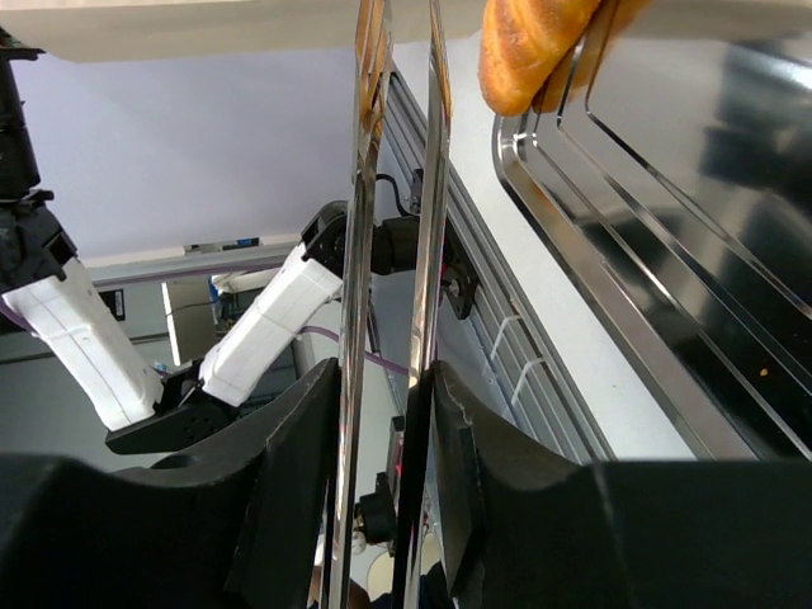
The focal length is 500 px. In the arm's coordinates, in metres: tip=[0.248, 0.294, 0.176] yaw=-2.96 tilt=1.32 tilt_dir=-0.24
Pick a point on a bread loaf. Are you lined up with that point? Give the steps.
Bread loaf: at (528, 34)
Spot straight below the gripper: (796, 305)
Offset right in the picture ≈ -0.169 m
Offset up in the picture ≈ 0.093 m
Picture right, in the arm's axes = (cos(yaw), sin(yaw)) = (cos(-2.96), sin(-2.96)) = (-0.984, -0.181)
Picture up, in the arm's axes = (-sin(yaw), cos(yaw)) = (0.181, -0.984)
Move = offset right × picture right + offset up × picture up = -0.169 × (-0.984, -0.181) + 0.093 × (0.181, -0.984) = (0.183, -0.061) m
New position = tip + move = (0.248, 0.294) + (0.183, -0.061) = (0.431, 0.233) m
Length of the move = √(0.183² + (-0.061)²) = 0.193 m
Lined up (within 0.02 m)? 0.193 ≥ 0.02, so no
